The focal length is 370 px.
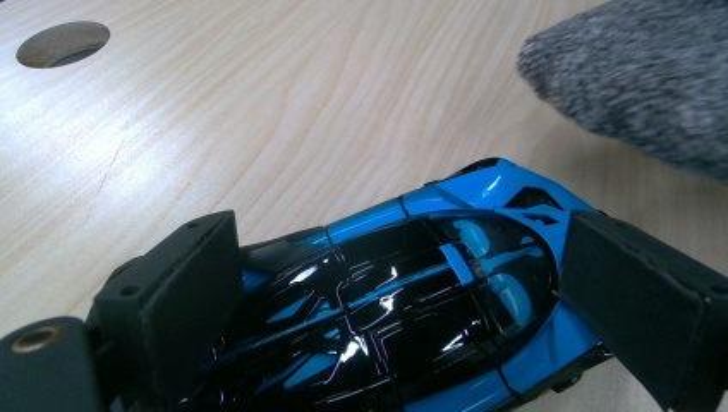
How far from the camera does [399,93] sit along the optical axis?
0.618ft

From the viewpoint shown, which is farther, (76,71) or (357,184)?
(76,71)

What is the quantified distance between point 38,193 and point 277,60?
0.418ft

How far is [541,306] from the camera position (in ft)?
0.29

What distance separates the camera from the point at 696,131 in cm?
8.5

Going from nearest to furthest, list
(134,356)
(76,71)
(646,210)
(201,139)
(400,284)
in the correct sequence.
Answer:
1. (134,356)
2. (400,284)
3. (646,210)
4. (201,139)
5. (76,71)

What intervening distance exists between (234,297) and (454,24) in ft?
0.69

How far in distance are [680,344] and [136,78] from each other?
0.24 meters

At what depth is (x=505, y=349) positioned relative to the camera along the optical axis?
8.9 centimetres

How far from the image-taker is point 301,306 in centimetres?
9.3

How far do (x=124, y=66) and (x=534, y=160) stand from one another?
0.22 meters

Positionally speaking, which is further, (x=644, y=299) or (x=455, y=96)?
(x=455, y=96)

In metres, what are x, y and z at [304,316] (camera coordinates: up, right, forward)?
(-0.027, -0.015, 0.091)

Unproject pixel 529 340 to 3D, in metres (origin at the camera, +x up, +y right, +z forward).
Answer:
(-0.033, 0.041, 0.092)

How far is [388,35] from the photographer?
219mm

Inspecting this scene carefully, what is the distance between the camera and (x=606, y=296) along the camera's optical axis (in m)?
0.07

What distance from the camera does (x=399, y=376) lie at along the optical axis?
0.08m
